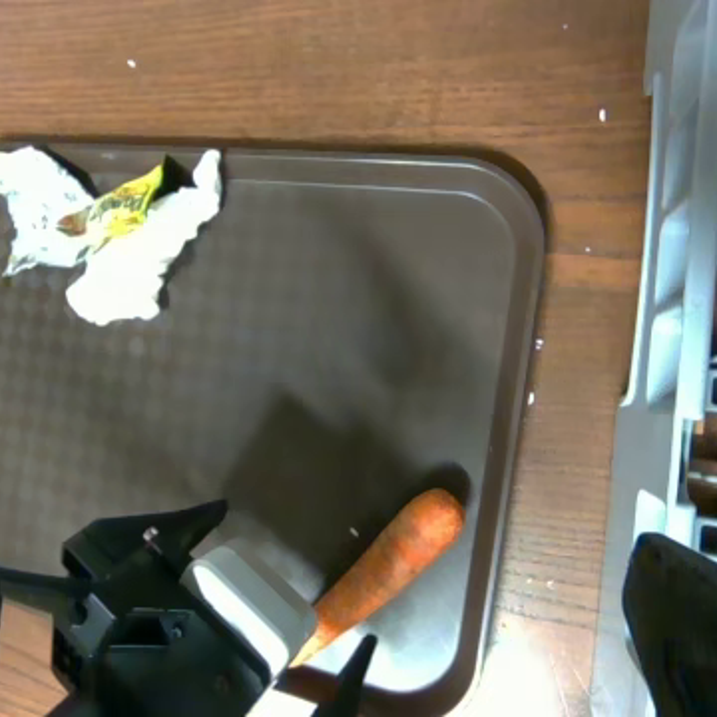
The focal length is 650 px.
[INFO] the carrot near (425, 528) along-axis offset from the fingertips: 0.182 metres
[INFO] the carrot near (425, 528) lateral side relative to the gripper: right
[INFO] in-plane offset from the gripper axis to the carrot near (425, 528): 0.062 metres to the right, then 0.138 metres down
